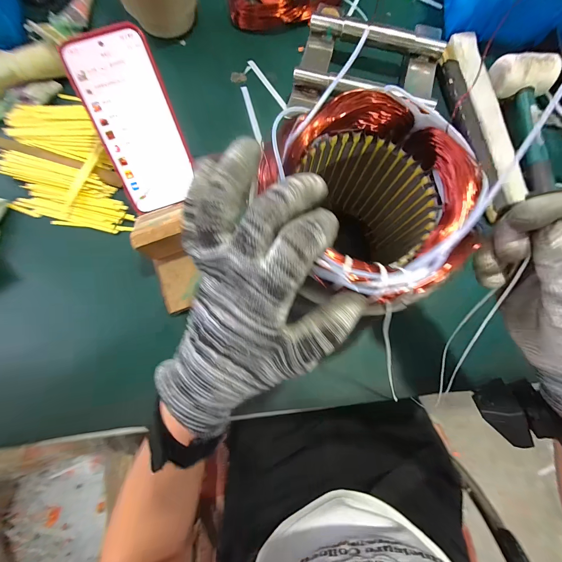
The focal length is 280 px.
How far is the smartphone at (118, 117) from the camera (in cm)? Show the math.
Edge pixels: (95, 29), (167, 207)
Real size across the view ~ 20.2 cm
Apparent size = sqrt((167 - 95)**2 + (207 - 29)**2) = 192 px
Distance = focal length * real size / apparent size = 280 * 20.2 / 192 = 29.5 cm
